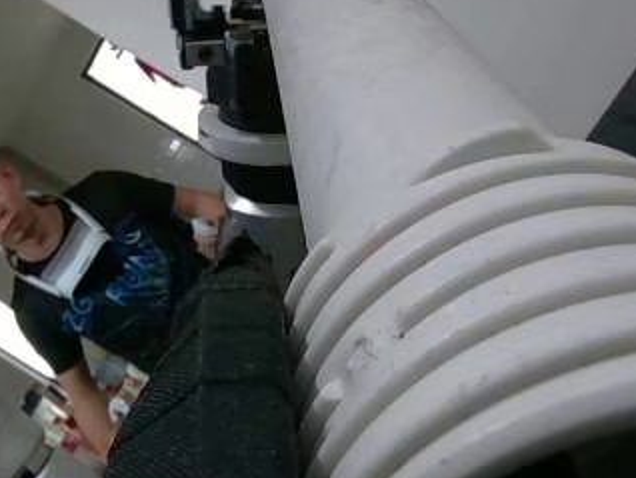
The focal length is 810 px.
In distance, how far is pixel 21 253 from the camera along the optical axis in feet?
4.867

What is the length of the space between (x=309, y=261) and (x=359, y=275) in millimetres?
12

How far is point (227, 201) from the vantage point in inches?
12.78

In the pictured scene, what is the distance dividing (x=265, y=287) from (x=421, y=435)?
22 millimetres

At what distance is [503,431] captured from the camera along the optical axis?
69mm

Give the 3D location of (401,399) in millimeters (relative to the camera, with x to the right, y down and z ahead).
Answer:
(7, 14, 72)

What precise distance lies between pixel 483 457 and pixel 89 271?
149.2cm

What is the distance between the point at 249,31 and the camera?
28.5 centimetres

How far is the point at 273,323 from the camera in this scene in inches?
3.00

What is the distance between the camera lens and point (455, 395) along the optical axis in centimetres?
7.1

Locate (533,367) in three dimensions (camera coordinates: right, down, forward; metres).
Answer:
(0.018, 0.011, 0.072)

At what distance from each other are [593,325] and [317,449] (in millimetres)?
26

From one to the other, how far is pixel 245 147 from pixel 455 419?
0.231 metres

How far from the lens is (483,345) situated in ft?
0.241

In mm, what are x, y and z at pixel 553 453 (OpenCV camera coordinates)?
(19, 17, 69)

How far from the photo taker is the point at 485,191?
76 mm

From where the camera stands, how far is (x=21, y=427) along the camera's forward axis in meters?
0.383
